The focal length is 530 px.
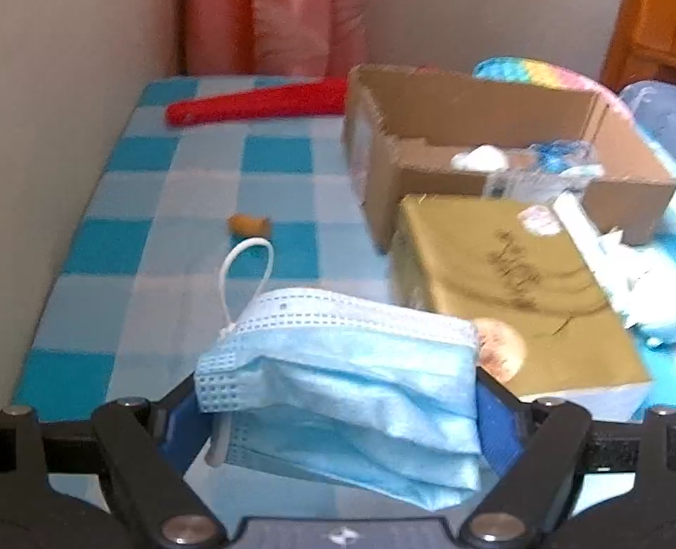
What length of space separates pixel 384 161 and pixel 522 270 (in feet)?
0.347

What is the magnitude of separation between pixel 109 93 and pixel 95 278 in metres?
0.167

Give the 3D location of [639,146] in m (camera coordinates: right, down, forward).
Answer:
(0.235, -0.097, 0.351)

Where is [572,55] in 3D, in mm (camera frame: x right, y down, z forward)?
(596, -550, 1151)

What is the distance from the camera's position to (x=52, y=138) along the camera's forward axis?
0.271m

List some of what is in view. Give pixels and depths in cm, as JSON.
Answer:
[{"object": "blue face mask", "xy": [349, 384], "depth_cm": 11.9}, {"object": "checked tablecloth", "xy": [209, 174], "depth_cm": 37.1}]

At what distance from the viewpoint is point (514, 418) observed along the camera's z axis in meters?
0.102

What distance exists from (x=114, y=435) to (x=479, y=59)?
126.4 centimetres

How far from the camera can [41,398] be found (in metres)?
0.227

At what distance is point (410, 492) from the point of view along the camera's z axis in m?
0.123

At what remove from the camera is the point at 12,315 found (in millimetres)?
228

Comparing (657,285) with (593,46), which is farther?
(593,46)

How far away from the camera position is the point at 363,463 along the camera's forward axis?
0.406ft

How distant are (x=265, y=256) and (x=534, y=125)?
25.8 cm

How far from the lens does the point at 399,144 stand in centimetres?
40.0

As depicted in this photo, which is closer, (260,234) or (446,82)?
(260,234)

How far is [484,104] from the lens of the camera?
0.394 meters

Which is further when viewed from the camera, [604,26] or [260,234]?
[604,26]
